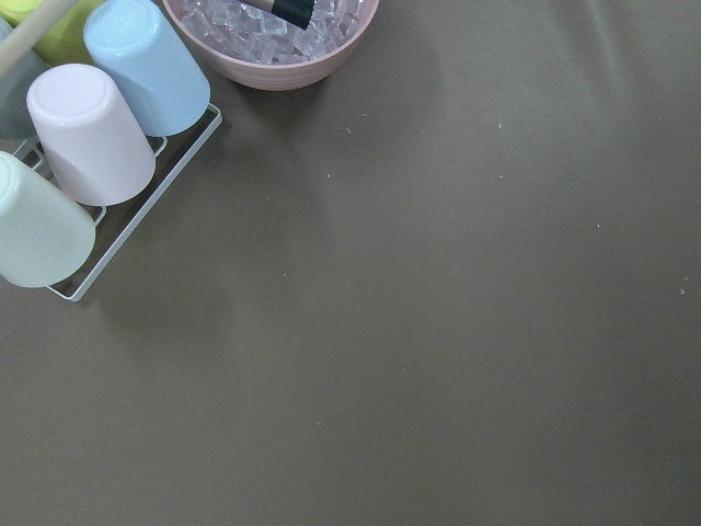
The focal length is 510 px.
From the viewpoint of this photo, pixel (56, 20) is 34.0 cm away.
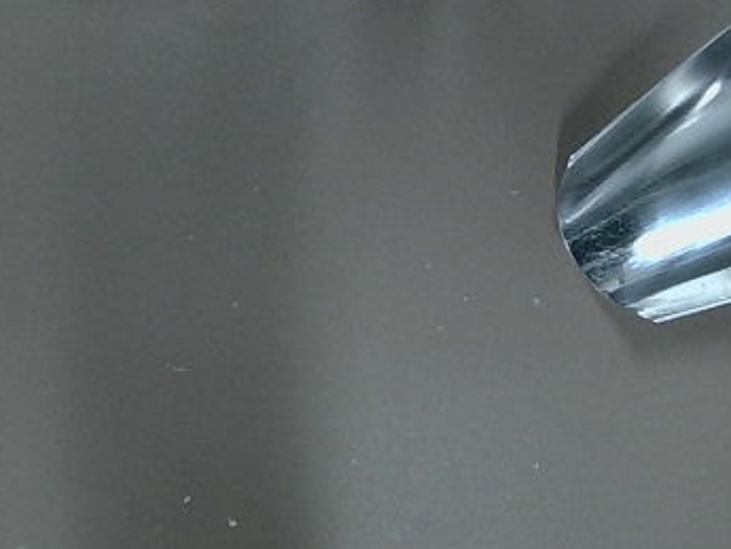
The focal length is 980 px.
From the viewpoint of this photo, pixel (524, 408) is 37.5 cm away.
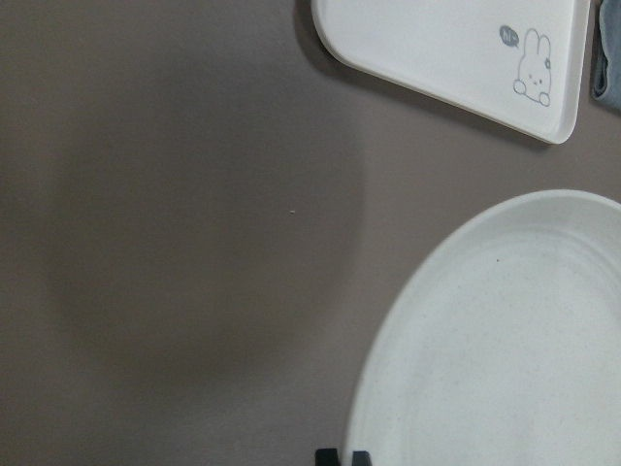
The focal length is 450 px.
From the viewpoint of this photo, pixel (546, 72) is 40.6 cm away.
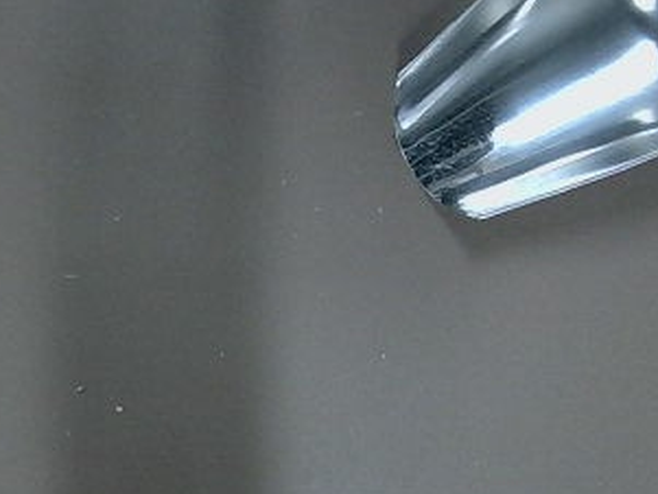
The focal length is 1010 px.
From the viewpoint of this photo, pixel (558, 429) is 42.9 cm away.
